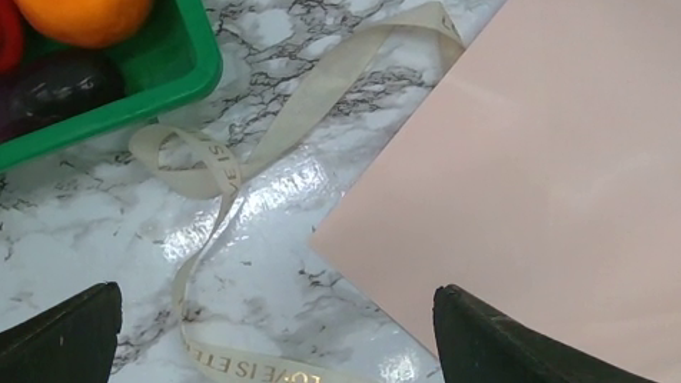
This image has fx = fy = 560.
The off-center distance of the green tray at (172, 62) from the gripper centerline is 6.7 centimetres left.
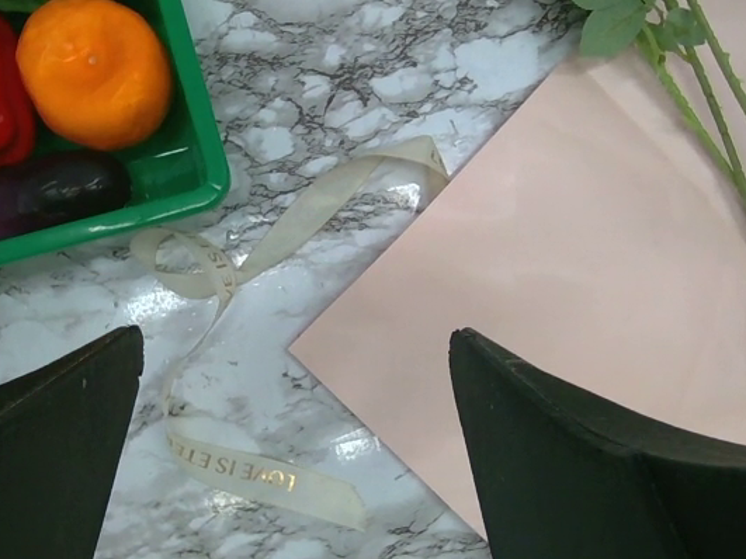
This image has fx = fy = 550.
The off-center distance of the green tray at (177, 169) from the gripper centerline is 7.9 centimetres left.
